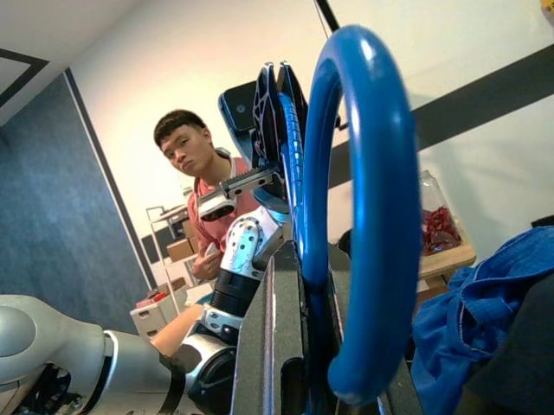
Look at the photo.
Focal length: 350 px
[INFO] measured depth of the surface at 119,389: 0.258 metres
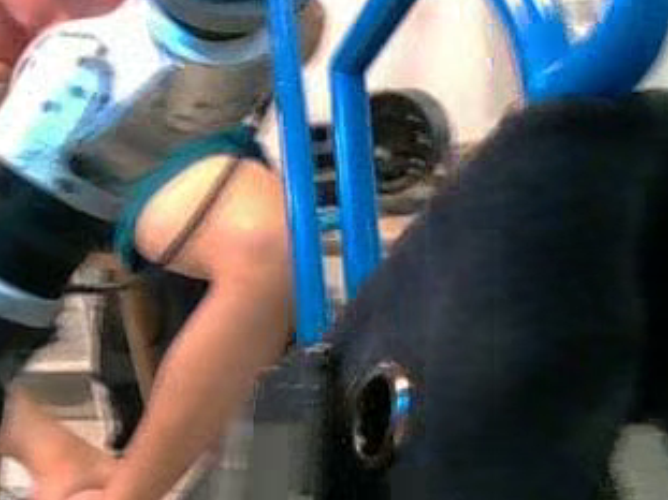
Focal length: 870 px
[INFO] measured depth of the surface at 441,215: 0.082 metres
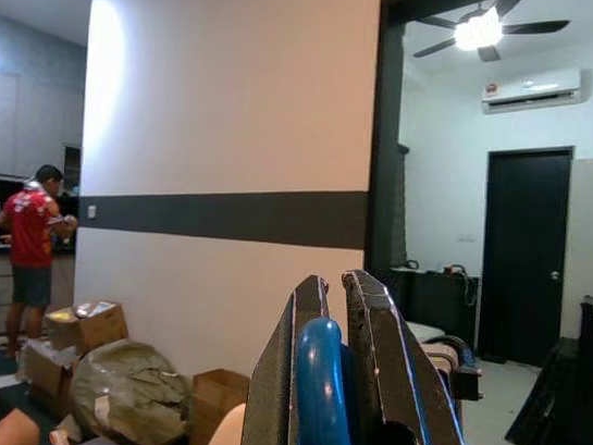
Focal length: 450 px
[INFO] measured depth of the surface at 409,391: 0.069 metres
